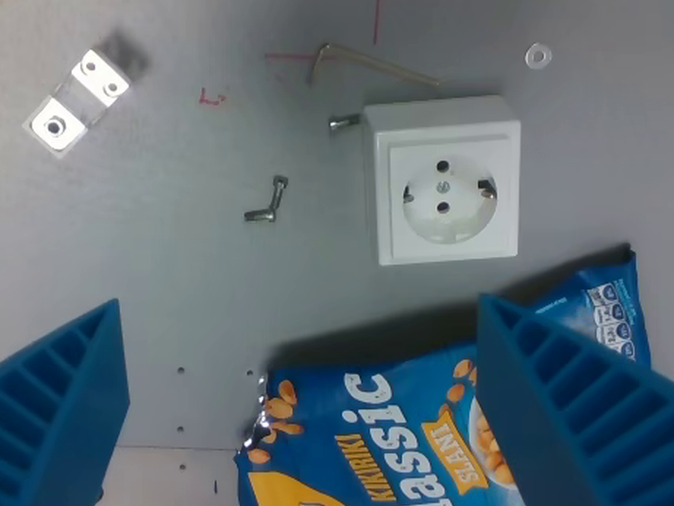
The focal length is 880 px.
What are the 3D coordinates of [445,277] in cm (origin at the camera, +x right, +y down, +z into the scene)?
(5.5, 1.2, 45.1)

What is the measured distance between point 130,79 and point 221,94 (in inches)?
1.64

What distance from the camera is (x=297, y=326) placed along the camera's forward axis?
1.500 ft

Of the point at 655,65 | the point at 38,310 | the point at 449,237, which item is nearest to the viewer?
the point at 449,237

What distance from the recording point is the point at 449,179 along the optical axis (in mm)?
383

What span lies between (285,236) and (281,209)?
0.014 m

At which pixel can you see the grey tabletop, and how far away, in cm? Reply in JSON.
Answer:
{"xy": [186, 277], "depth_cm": 44.3}

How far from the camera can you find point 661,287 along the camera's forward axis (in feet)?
1.515

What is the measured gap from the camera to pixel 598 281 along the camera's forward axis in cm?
43.2

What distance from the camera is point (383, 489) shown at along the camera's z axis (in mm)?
444

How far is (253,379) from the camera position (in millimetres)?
467

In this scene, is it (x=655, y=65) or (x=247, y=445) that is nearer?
(x=655, y=65)

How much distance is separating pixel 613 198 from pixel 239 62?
19.2 cm

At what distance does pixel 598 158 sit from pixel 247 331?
19.2 centimetres

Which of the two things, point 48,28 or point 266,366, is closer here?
point 48,28

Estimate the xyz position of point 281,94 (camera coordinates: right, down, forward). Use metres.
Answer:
(-0.026, -0.073, 0.410)

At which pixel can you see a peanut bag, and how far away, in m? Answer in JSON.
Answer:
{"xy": [405, 481], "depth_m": 0.443}

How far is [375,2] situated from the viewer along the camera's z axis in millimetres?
397

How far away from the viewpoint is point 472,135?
0.376 meters
